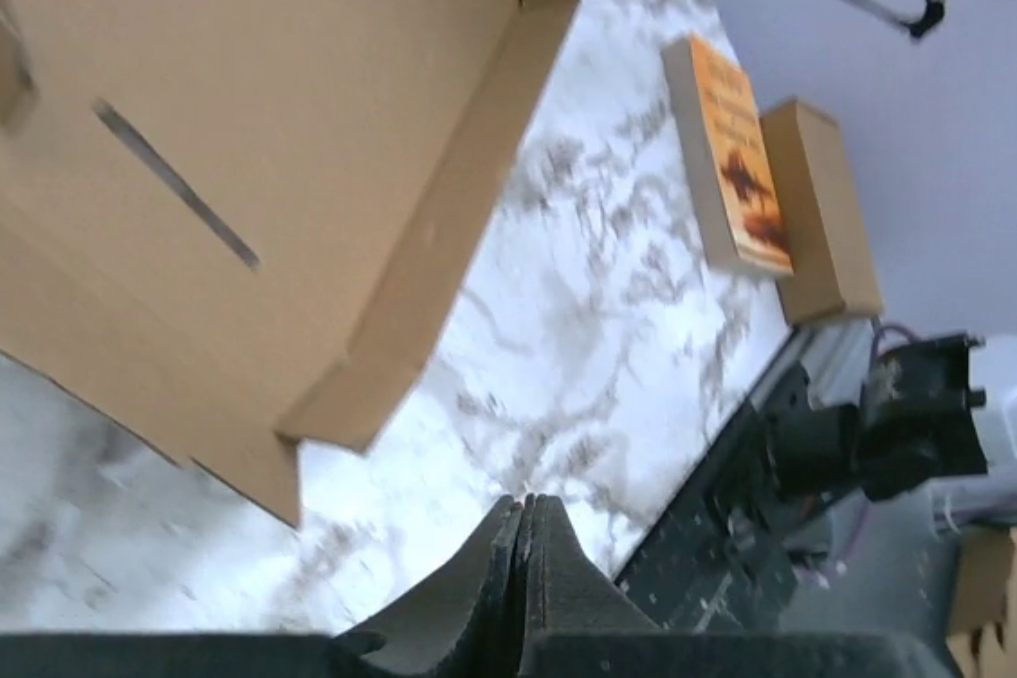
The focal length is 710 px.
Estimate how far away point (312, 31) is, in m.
0.209
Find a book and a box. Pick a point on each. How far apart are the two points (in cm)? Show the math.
Book: pixel (711, 92), depth ≈ 53.6 cm
Box: pixel (832, 287), depth ≈ 56.9 cm
Difference in the image plane ≈ 17.6 cm
Depth difference = 56.9 − 53.6 = 3.3 cm
Distance = √(difference in the image plane² + depth difference²) = √(17.6² + 3.3²) = 17.9 cm
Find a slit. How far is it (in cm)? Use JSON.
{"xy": [118, 125], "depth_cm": 15.5}
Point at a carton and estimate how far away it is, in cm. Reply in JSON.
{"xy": [1005, 675], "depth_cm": 79.3}
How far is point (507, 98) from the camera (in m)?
0.267
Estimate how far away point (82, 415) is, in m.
0.216
